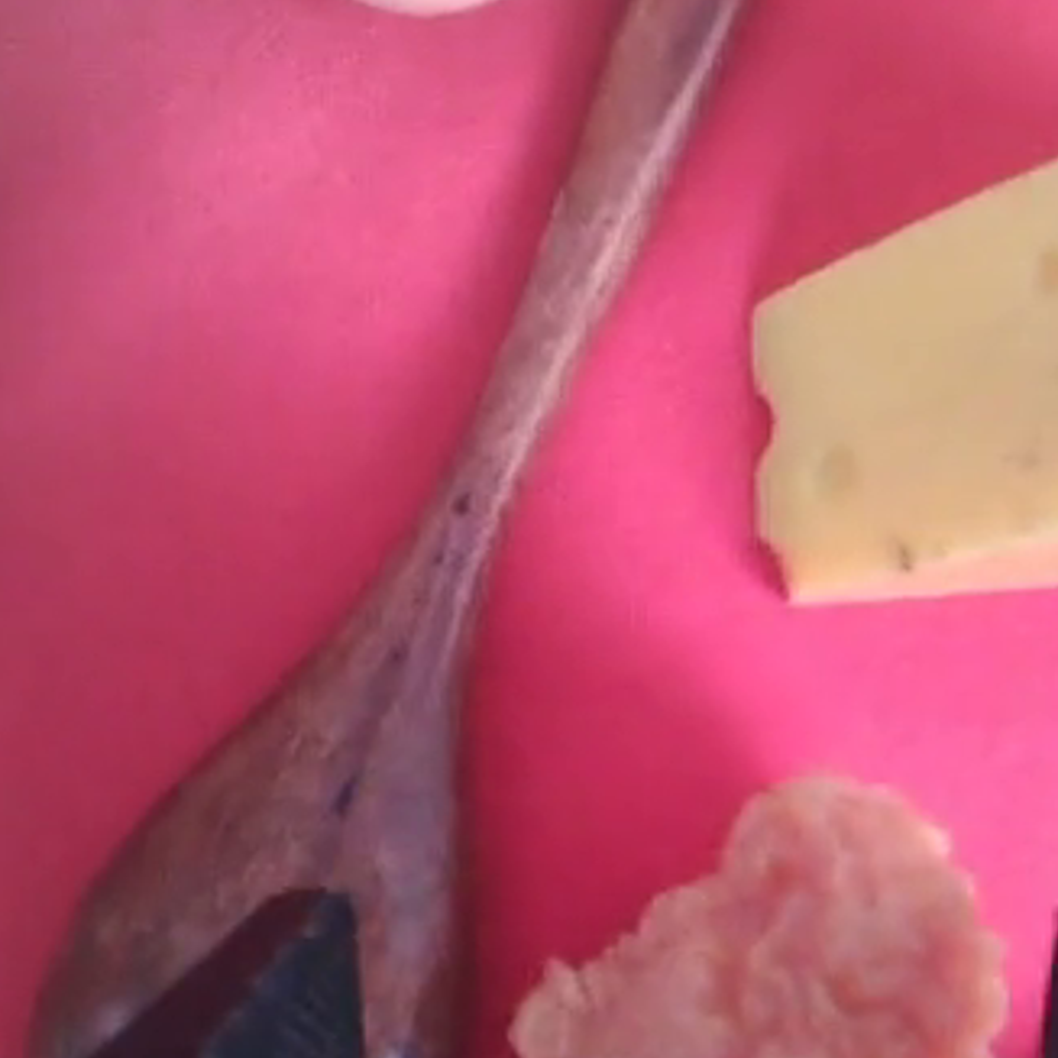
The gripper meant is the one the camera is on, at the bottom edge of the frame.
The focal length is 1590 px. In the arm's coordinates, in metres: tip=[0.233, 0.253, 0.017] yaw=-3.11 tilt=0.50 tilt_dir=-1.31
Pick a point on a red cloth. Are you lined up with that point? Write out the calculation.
Red cloth: at (231, 205)
Spot straight below the gripper: (728, 995)
Gap right in the picture ~ -0.059 m
Gap up in the picture ~ 0.078 m
Picture right, in the arm's axes = (cos(yaw), sin(yaw)) = (cos(-3.11), sin(-3.11)) = (-1.000, -0.032)
Picture up, in the arm's axes = (-sin(yaw), cos(yaw)) = (0.032, -1.000)
Move = gap right * picture right + gap up * picture up = -0.059 * (-1.000, -0.032) + 0.078 * (0.032, -1.000) = (0.061, -0.076) m
New position = tip + move = (0.233, 0.253) + (0.061, -0.076) = (0.294, 0.177) m
Length of the move = sqrt(0.061**2 + (-0.076)**2) = 0.097 m
Lined up (within 0.02 m)? 0.097 >= 0.02, so no
